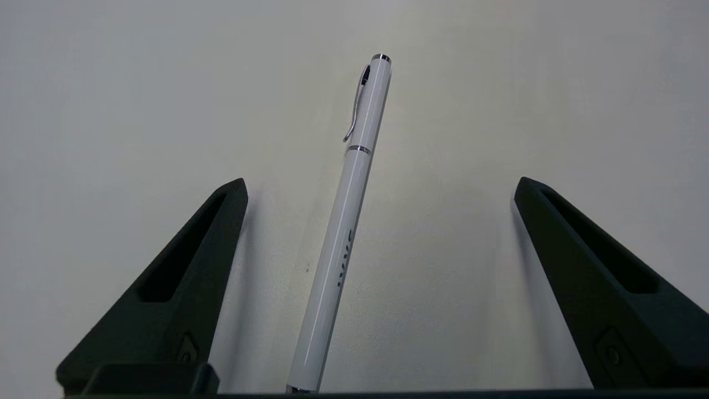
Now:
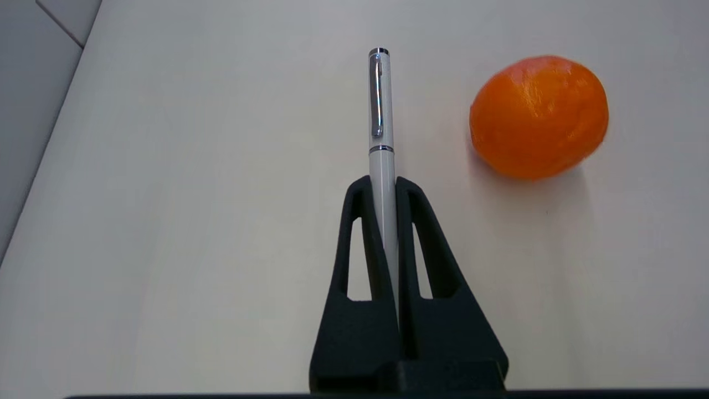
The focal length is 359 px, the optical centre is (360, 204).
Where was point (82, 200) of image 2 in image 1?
out of view
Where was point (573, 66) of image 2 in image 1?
out of view
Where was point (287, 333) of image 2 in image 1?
out of view
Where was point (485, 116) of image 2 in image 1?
out of view
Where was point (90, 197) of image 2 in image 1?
out of view
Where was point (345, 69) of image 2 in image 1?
out of view
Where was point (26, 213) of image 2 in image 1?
out of view
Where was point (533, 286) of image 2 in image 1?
out of view
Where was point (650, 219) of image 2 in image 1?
out of view
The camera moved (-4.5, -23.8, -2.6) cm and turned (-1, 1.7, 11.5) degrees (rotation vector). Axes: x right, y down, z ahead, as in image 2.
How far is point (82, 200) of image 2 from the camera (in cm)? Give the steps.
Match in image 1: out of view, so can't triangulate
Depth ≈ 27.0 cm
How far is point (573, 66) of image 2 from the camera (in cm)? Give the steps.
Match in image 1: out of view, so can't triangulate
Depth ≈ 19.3 cm
